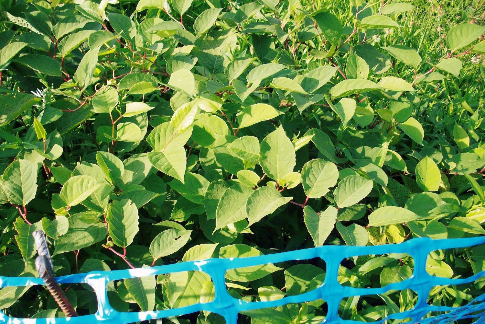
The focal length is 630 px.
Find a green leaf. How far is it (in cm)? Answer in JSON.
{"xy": [246, 270], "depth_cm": 87.4}
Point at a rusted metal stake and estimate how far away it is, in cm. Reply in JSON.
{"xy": [49, 274], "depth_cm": 68.3}
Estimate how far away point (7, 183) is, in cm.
86.9
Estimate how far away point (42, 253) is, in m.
0.685
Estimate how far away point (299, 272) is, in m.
0.962
